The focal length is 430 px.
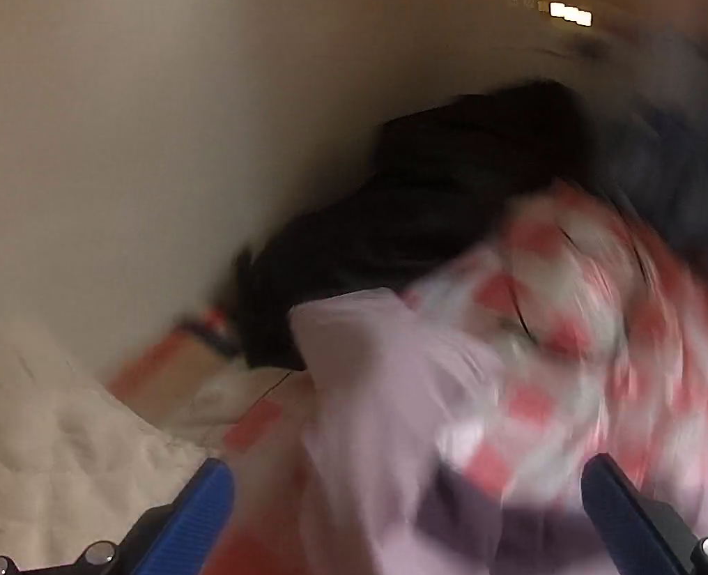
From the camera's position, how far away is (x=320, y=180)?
64.8 centimetres

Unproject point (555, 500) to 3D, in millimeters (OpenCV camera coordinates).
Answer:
(170, 180, 304)

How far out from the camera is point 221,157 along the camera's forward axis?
1.602 ft

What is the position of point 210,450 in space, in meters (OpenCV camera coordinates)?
(-0.100, 0.107, 0.267)

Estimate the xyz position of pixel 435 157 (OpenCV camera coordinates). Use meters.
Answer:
(0.095, -0.161, 0.503)

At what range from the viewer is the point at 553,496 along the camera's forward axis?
12.96 inches

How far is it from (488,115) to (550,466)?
500mm

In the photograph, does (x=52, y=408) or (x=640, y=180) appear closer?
(x=52, y=408)

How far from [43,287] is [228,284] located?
245 mm

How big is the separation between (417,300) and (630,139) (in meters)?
0.523

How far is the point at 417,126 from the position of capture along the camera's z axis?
543 millimetres

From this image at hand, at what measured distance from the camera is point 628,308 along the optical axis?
0.493 metres

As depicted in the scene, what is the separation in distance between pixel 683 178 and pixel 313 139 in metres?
0.645

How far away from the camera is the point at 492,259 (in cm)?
51.6

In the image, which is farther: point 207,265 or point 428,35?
point 428,35

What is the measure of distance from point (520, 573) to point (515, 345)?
26.0 cm

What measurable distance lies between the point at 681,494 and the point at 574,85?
2.346ft

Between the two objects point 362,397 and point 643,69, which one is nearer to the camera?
point 362,397

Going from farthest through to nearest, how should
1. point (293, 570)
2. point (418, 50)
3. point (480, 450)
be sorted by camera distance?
1. point (418, 50)
2. point (480, 450)
3. point (293, 570)

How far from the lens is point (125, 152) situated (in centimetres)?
37.5

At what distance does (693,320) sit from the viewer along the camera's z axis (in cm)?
46.3

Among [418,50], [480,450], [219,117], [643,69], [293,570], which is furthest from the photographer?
[418,50]

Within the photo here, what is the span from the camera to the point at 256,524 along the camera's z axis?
0.220m
